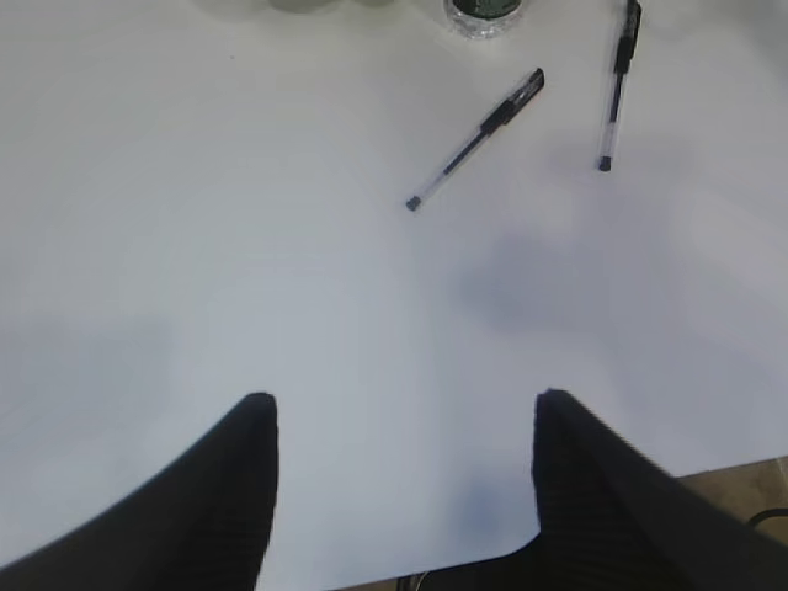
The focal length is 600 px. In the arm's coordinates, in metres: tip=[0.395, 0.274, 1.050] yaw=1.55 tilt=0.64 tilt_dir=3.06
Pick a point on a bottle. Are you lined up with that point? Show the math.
Bottle: at (472, 24)
Spot straight below the gripper: (377, 440)
Offset right in the image ≈ 0.065 m
Offset up in the image ≈ 0.302 m
Image right, in the arm's axes = (cos(yaw), sin(yaw)) = (cos(1.55), sin(1.55)) = (0.021, 1.000)
Image up, in the arm's axes = (-sin(yaw), cos(yaw)) = (-1.000, 0.021)
Move = offset right × image right + offset up × image up = 0.065 × (0.021, 1.000) + 0.302 × (-1.000, 0.021) = (-0.301, 0.071) m
New position = tip + move = (0.395, 0.274) + (-0.301, 0.071) = (0.094, 0.345) m
Distance to move = √((-0.301)² + 0.071²) = 0.309 m
Lined up (within 0.02 m)? 0.309 ≥ 0.02, so no
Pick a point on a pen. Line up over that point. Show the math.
Pen: at (521, 97)
Spot straight below the gripper: (377, 440)
Offset right in the image ≈ 0.103 m
Offset up in the image ≈ 0.248 m
Image right, in the arm's axes = (cos(yaw), sin(yaw)) = (cos(1.55), sin(1.55)) = (0.021, 1.000)
Image up, in the arm's axes = (-sin(yaw), cos(yaw)) = (-1.000, 0.021)
Move = offset right × image right + offset up × image up = 0.103 × (0.021, 1.000) + 0.248 × (-1.000, 0.021) = (-0.246, 0.108) m
New position = tip + move = (0.395, 0.274) + (-0.246, 0.108) = (0.149, 0.382) m
Distance to move = √((-0.246)² + 0.108²) = 0.269 m
Lined up to begin with (within 0.02 m)? 0.269 ≥ 0.02, so no
